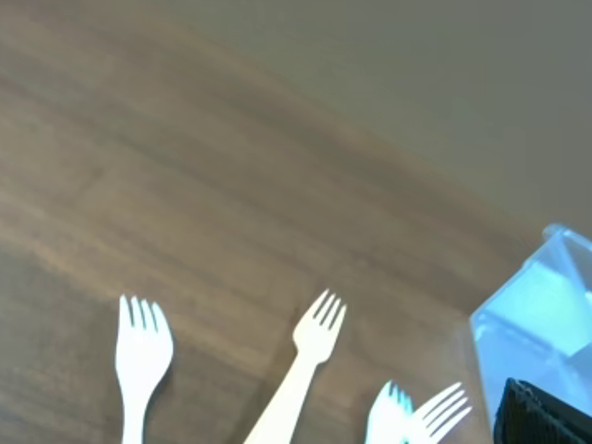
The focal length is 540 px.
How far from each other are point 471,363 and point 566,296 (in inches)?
3.41

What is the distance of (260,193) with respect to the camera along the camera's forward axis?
427 mm

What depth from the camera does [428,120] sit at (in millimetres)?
604

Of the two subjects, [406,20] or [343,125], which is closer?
[406,20]

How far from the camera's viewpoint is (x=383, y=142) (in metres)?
0.627

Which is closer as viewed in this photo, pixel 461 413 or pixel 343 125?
pixel 461 413

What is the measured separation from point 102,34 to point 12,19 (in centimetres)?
8.0

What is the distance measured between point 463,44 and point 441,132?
100 millimetres

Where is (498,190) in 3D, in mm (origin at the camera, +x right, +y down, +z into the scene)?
(231, -37, 648)

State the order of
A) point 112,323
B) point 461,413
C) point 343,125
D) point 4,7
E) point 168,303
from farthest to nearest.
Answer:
1. point 343,125
2. point 4,7
3. point 461,413
4. point 168,303
5. point 112,323

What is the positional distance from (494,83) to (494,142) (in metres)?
0.069

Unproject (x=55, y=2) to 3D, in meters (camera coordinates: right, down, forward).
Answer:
(-0.221, -0.202, 0.472)

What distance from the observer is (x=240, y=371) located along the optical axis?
29.4cm

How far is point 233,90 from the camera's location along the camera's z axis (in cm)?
52.9

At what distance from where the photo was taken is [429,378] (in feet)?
1.237

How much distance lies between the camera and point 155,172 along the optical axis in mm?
377

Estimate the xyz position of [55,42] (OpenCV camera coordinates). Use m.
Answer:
(-0.199, -0.149, 0.426)

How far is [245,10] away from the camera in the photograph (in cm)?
54.8

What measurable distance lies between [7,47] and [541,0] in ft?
1.529

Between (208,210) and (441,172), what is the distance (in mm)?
352

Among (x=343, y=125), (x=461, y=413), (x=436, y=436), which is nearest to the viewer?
(x=436, y=436)

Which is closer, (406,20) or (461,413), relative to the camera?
(461,413)

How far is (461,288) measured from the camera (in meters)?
0.486
